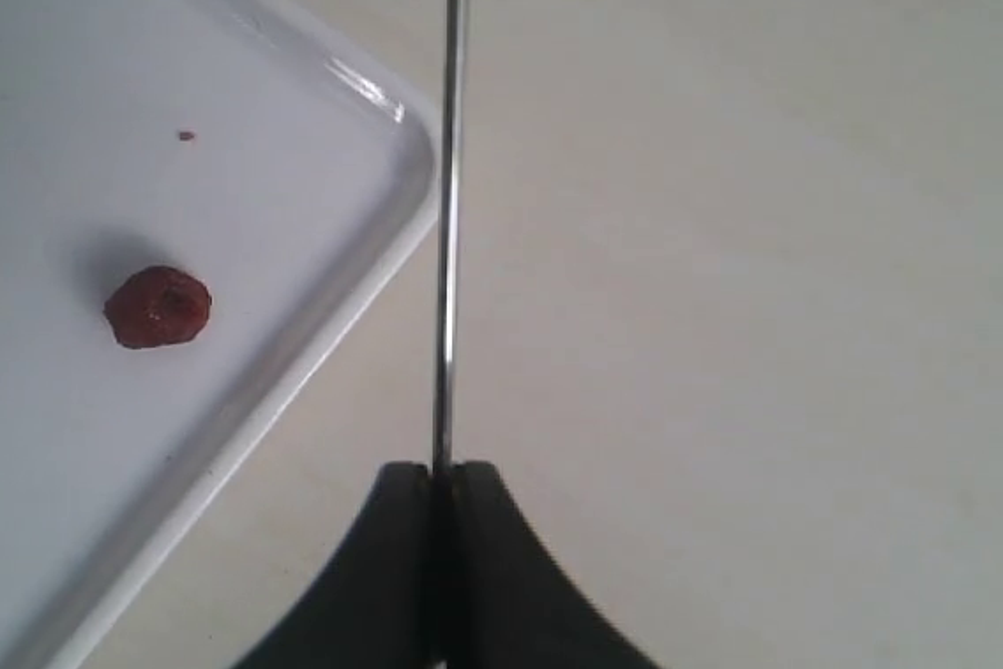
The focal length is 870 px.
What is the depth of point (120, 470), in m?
0.255
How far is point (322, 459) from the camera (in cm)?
25.2
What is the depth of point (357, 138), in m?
0.273
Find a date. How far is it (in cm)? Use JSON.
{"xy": [158, 304], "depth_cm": 24.2}
